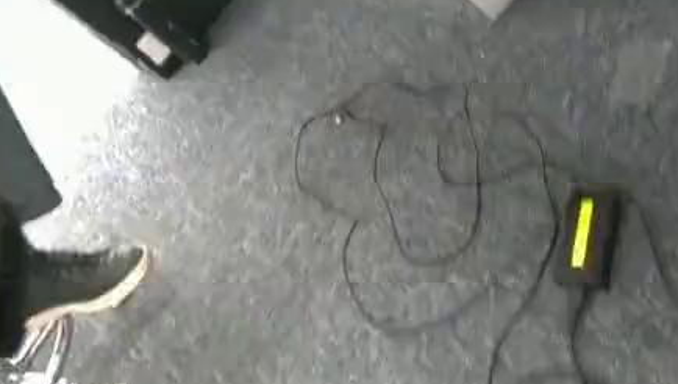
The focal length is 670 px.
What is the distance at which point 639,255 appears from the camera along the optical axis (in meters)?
0.689

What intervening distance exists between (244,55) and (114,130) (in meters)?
0.395

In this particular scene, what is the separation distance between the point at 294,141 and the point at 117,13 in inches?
23.53

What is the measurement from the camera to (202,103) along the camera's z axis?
1440mm

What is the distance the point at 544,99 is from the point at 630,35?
5.54 inches

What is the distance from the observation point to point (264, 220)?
3.639 ft

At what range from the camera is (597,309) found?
2.269 ft

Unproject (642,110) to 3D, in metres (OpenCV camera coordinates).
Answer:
(0.368, -0.099, 0.771)

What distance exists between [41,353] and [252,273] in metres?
0.404

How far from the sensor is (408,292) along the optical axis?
0.854m

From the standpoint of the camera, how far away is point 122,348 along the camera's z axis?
114.8 cm

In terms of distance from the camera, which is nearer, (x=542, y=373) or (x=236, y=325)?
(x=542, y=373)

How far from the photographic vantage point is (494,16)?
1023mm

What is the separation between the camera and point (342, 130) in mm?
1105

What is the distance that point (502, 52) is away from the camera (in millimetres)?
970

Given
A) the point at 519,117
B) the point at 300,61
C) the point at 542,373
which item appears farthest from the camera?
the point at 300,61

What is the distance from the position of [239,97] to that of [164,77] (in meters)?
0.346

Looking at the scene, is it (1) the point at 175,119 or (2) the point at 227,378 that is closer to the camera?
(2) the point at 227,378

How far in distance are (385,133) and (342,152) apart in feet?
0.261

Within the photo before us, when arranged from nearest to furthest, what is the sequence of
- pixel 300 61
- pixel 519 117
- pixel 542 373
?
pixel 542 373 → pixel 519 117 → pixel 300 61

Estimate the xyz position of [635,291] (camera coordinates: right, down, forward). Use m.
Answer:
(0.307, 0.103, 0.676)

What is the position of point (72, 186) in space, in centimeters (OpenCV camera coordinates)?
(-59.8, -1.7, 158.9)
